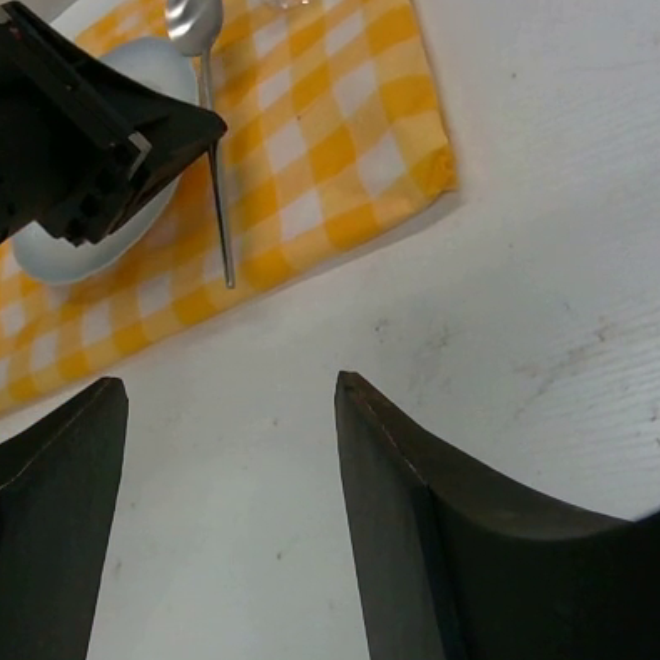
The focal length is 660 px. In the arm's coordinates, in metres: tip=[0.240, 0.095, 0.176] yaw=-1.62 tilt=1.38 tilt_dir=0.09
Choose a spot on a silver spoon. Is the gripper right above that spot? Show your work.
Silver spoon: at (194, 0)
Where the gripper would land: (484, 490)
Error right in the picture ~ -0.096 m
Error up in the picture ~ 0.281 m
Picture right, in the arm's axes = (cos(yaw), sin(yaw)) = (cos(-1.62), sin(-1.62)) = (-0.049, -0.999)
Picture up, in the arm's axes = (-sin(yaw), cos(yaw)) = (0.999, -0.049)
Move = error right * picture right + error up * picture up = -0.096 * (-0.049, -0.999) + 0.281 * (0.999, -0.049) = (0.285, 0.082) m
Goal = tip + move = (0.240, 0.095) + (0.285, 0.082) = (0.525, 0.177) m
Distance to move = sqrt(0.285**2 + 0.082**2) = 0.297 m
Lined up (within 0.02 m)? 0.297 >= 0.02, so no
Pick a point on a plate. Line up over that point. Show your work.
Plate: at (50, 259)
Where the gripper would land: (484, 490)
Error right in the picture ~ -0.245 m
Error up in the picture ~ 0.173 m
Picture right, in the arm's axes = (cos(yaw), sin(yaw)) = (cos(-1.62), sin(-1.62)) = (-0.049, -0.999)
Picture up, in the arm's axes = (-sin(yaw), cos(yaw)) = (0.999, -0.049)
Move = error right * picture right + error up * picture up = -0.245 * (-0.049, -0.999) + 0.173 * (0.999, -0.049) = (0.185, 0.236) m
Goal = tip + move = (0.240, 0.095) + (0.185, 0.236) = (0.425, 0.331) m
Distance to move = sqrt(0.185**2 + 0.236**2) = 0.300 m
Lined up before the move (within 0.02 m)? 0.300 >= 0.02, so no
